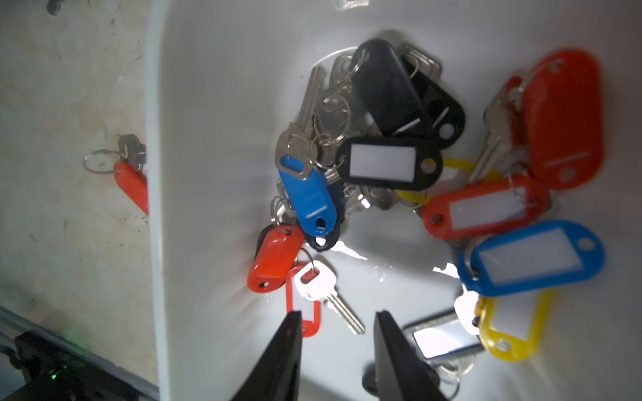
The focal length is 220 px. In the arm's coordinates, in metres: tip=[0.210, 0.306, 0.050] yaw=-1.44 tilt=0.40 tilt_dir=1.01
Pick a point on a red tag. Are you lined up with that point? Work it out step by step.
Red tag: pixel (297, 302)
Going straight down, the gripper lands at: (349, 275)
Gap right in the picture ≈ -0.033 m
Gap up in the picture ≈ -0.024 m
Picture right, in the arm's axes = (cos(yaw), sin(yaw)) = (cos(-1.44), sin(-1.44)) = (0.130, -0.991)
Picture up, in the arm's axes = (-sin(yaw), cos(yaw)) = (0.991, 0.130)
Move = gap right · picture right + gap up · picture up = -0.033 · (0.130, -0.991) + (-0.024) · (0.991, 0.130) = (-0.028, 0.030) m
Goal = tip + move = (0.210, 0.306) + (-0.028, 0.030) = (0.182, 0.336) m
Distance to move = √((-0.028)² + 0.030²) = 0.041 m
Lined up (within 0.02 m)? 0.041 ≥ 0.02, so no
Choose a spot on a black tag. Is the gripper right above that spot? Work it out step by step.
Black tag: pixel (395, 163)
Going straight down, the gripper lands at: (349, 275)
Gap right in the picture ≈ 0.022 m
Gap up in the picture ≈ 0.062 m
Picture right, in the arm's axes = (cos(yaw), sin(yaw)) = (cos(-1.44), sin(-1.44)) = (0.130, -0.991)
Picture up, in the arm's axes = (-sin(yaw), cos(yaw)) = (0.991, 0.130)
Move = gap right · picture right + gap up · picture up = 0.022 · (0.130, -0.991) + 0.062 · (0.991, 0.130) = (0.064, -0.014) m
Goal = tip + move = (0.210, 0.306) + (0.064, -0.014) = (0.274, 0.292) m
Distance to move = √(0.064² + (-0.014)²) = 0.066 m
Lined up (within 0.02 m)? 0.066 ≥ 0.02, so no
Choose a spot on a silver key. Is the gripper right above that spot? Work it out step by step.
Silver key: pixel (317, 290)
Going straight down, the gripper lands at: (349, 275)
Gap right in the picture ≈ -0.019 m
Gap up in the picture ≈ -0.013 m
Picture right, in the arm's axes = (cos(yaw), sin(yaw)) = (cos(-1.44), sin(-1.44)) = (0.130, -0.991)
Picture up, in the arm's axes = (-sin(yaw), cos(yaw)) = (0.991, 0.130)
Move = gap right · picture right + gap up · picture up = -0.019 · (0.130, -0.991) + (-0.013) · (0.991, 0.130) = (-0.015, 0.017) m
Goal = tip + move = (0.210, 0.306) + (-0.015, 0.017) = (0.195, 0.323) m
Distance to move = √((-0.015)² + 0.017²) = 0.023 m
Lined up (within 0.02 m)? 0.023 ≥ 0.02, so no
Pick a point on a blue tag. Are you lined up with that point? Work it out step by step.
Blue tag: pixel (313, 205)
Going straight down, the gripper lands at: (349, 275)
Gap right in the picture ≈ -0.018 m
Gap up in the picture ≈ 0.041 m
Picture right, in the arm's axes = (cos(yaw), sin(yaw)) = (cos(-1.44), sin(-1.44)) = (0.130, -0.991)
Picture up, in the arm's axes = (-sin(yaw), cos(yaw)) = (0.991, 0.130)
Move = gap right · picture right + gap up · picture up = -0.018 · (0.130, -0.991) + 0.041 · (0.991, 0.130) = (0.038, 0.023) m
Goal = tip + move = (0.210, 0.306) + (0.038, 0.023) = (0.248, 0.329) m
Distance to move = √(0.038² + 0.023²) = 0.044 m
Lined up (within 0.02 m)? 0.044 ≥ 0.02, so no
